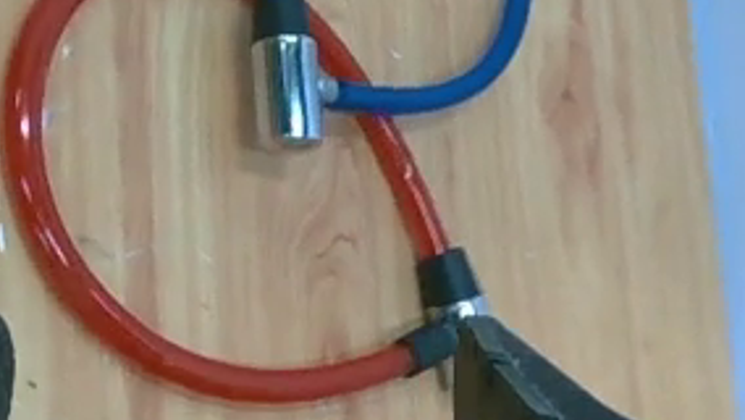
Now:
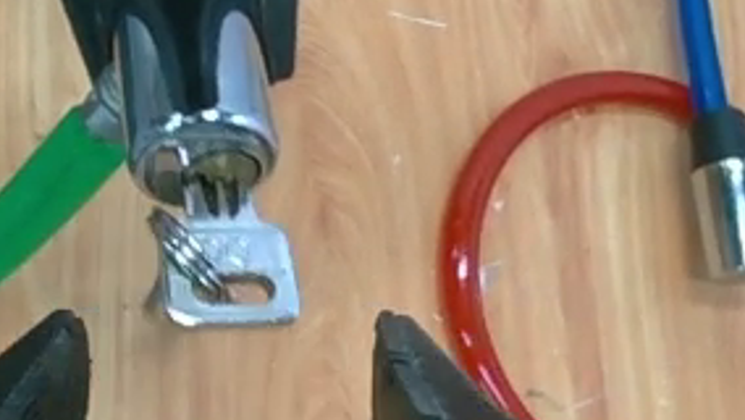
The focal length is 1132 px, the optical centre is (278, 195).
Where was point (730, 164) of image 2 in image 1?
[287, 39]
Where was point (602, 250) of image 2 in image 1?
[162, 109]
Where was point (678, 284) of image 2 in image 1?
[228, 151]
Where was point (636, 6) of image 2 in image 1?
out of view
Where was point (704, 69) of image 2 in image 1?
out of view
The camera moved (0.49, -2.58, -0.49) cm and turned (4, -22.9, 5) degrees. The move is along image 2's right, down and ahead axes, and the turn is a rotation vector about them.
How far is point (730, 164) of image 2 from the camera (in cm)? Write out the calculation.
In image 1: (287, 39)
Lens distortion: small
Without the rotation = (287, 39) rotated by (-4, 22.9, -5) degrees = (753, 89)
Parallax in y = 89 - 164 = -75 px
Pixels from centre = 89 - 195 = -106 px
Depth = (focal length × move down - pixels from centre × move ahead) / parallax = (1132 × (-2.58) - (-106) × (-0.49)) / (-75) = (-2920.56 - 51.94) / (-75) = -2972.5 / (-75) = 39.6 cm
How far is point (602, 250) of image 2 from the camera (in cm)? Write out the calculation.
In image 1: (162, 109)
Lens distortion: small
Without the rotation = (162, 109) rotated by (-4, 22.9, -5) degrees = (620, 178)
Parallax in y = 178 - 250 = -72 px
Pixels from centre = 178 - 195 = -17 px
Depth = (focal length × move down - pixels from centre × move ahead) / parallax = (1132 × (-2.58) - (-17) × (-0.49)) / (-72) = (-2920.56 - 8.33) / (-72) = -2928.89 / (-72) = 40.7 cm
